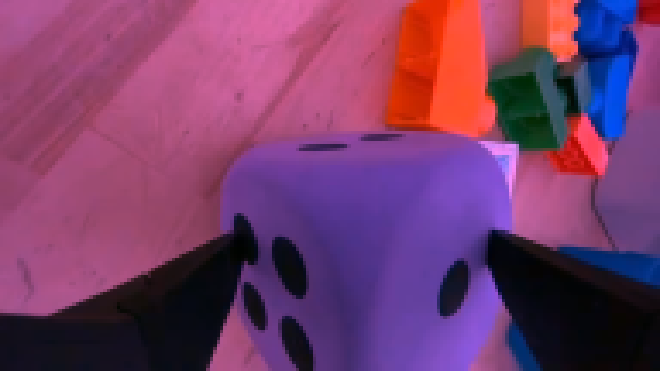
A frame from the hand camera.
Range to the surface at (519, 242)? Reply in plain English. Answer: Its depth is about 93 millimetres.
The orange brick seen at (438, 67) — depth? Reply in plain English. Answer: Roughly 151 millimetres from the viewpoint.
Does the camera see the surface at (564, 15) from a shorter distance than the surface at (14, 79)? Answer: nope
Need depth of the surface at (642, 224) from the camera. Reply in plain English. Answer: Depth: 308 millimetres.
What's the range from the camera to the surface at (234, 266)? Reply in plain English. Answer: The surface at (234, 266) sits about 99 millimetres away.
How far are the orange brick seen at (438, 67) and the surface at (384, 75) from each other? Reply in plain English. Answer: It's about 30 millimetres.
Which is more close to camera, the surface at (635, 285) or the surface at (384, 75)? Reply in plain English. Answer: The surface at (635, 285) sits closer.
